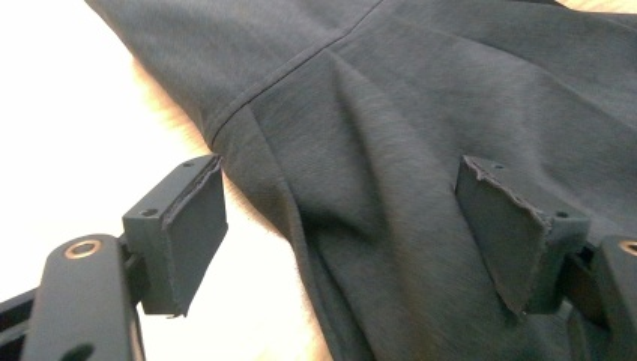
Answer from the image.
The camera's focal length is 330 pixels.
Input: Depth reading at pixel (x=170, y=124)?
Output: ~18.2cm
Input: Can you estimate how far pixel (x=166, y=202) is from pixel (x=104, y=115)?
Output: ~14.3cm
Input: Okay, how far behind pixel (x=166, y=202) does pixel (x=592, y=97) sit?
Output: ~10.2cm
Input: Let me check the distance from pixel (x=377, y=20) to pixel (x=173, y=154).
Output: ~14.3cm
Input: Pixel (x=47, y=179): less than 24cm from camera? Return a boolean.
Output: true
Input: Checking: how far is pixel (x=377, y=20) from my camera right now?
Output: ~19.7cm
Input: Tell me the distance from the camera to pixel (x=104, y=115).
Output: ~18.2cm
Input: Distance of pixel (x=47, y=179) relative to pixel (x=170, y=124)?
Output: ~6.5cm
